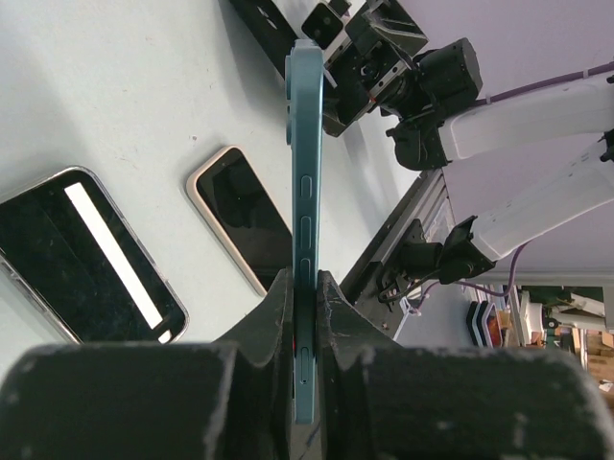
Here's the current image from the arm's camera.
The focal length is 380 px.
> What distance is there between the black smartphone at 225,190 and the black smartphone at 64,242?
0.143 meters
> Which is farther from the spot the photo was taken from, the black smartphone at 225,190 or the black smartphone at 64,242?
the black smartphone at 225,190
